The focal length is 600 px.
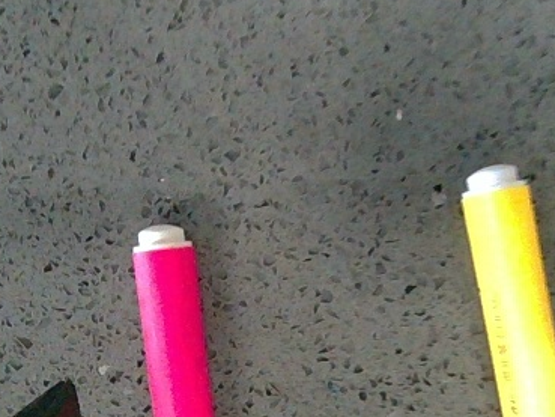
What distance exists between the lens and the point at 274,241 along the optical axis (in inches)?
6.16

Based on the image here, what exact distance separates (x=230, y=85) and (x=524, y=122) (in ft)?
0.243

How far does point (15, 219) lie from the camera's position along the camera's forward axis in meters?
0.166

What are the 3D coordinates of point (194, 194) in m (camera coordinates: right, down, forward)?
(-0.022, -0.003, 0.160)

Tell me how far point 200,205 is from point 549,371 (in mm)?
94

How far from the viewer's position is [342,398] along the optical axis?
0.152 m

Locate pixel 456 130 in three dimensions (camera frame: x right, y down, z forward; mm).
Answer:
(44, -19, 152)

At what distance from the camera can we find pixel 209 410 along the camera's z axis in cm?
14.9

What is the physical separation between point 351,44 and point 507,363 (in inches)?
3.42

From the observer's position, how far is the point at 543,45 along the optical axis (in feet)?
0.494

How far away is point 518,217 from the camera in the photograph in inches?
5.41

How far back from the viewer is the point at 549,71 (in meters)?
0.150

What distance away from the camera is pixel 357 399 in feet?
0.497

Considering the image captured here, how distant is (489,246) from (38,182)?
11.9 cm

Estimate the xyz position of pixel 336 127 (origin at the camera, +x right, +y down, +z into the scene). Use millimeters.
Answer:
(15, -20, 156)

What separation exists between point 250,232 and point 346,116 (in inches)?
1.52

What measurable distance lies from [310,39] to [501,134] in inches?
2.10

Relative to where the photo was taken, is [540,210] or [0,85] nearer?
[540,210]

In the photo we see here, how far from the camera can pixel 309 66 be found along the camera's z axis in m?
0.158
